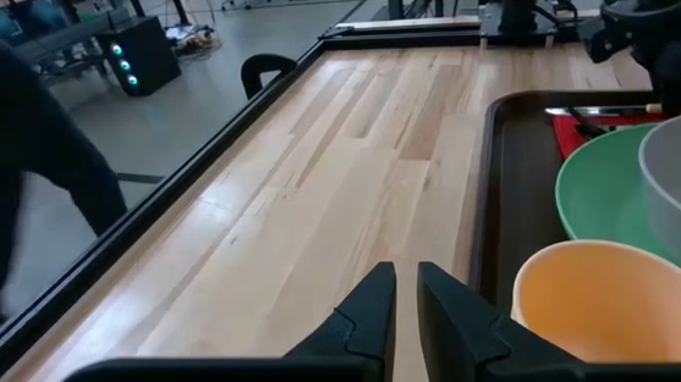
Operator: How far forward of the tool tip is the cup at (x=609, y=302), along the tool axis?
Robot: approximately 0.094 m
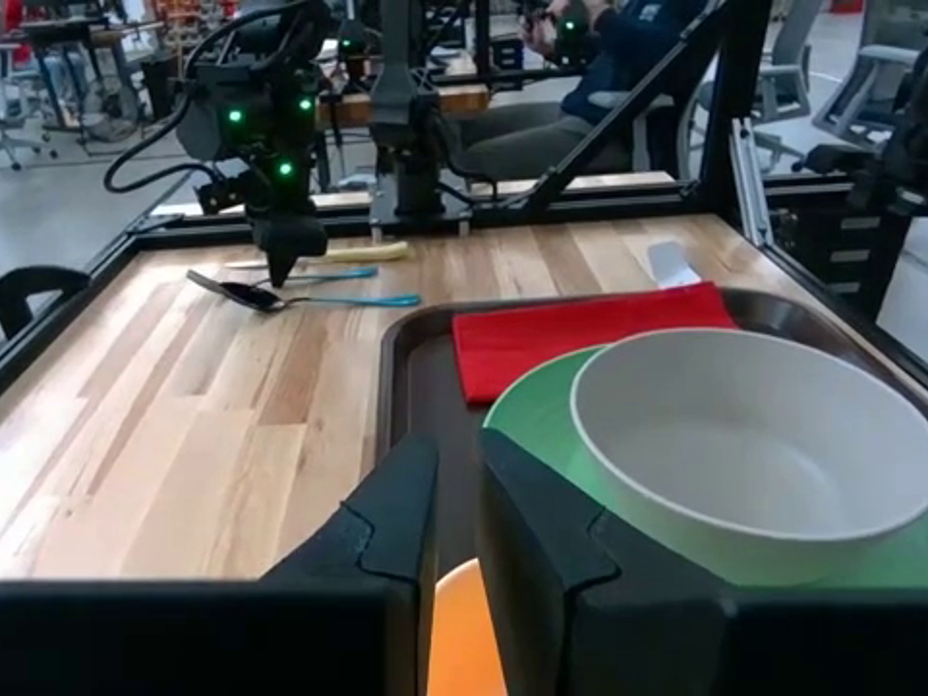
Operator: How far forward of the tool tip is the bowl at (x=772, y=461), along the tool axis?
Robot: approximately 0.234 m
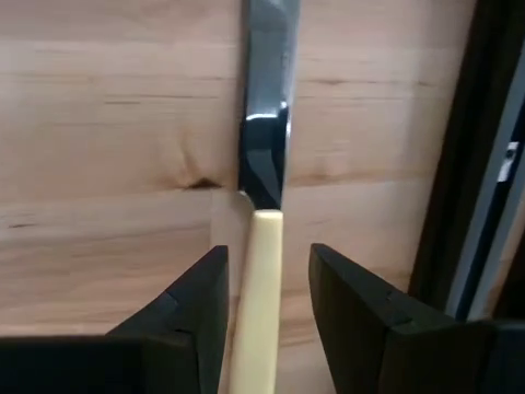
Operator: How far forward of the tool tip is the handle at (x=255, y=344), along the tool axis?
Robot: approximately 0.015 m
